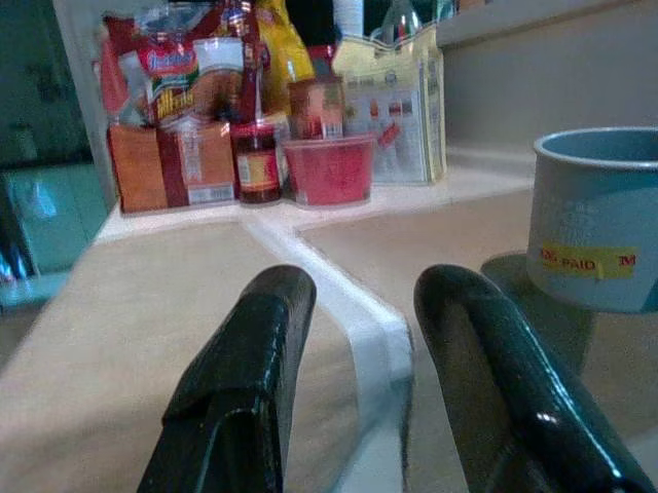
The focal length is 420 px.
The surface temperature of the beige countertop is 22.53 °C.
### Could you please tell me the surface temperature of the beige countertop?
The surface temperature of the beige countertop is 22.53 °C.

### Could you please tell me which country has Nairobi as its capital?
Nairobi is the capital of Kenya.

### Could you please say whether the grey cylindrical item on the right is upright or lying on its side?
Standing upright

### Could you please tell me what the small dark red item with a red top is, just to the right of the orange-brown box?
It is a small jar with a label on its front.

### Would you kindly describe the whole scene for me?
Two dark gripper fingers reach over a beige surface with a pale strip running across it. Packaged goods, including colourful bags, a box, a jar and a pinkish-red tub, are grouped at the back. A grey metal-looking mug with a yellow label stands on the right.

### Could you estimate how far the mug near (601,217) is from the camera, in cm? Leave out the unit.
20.8

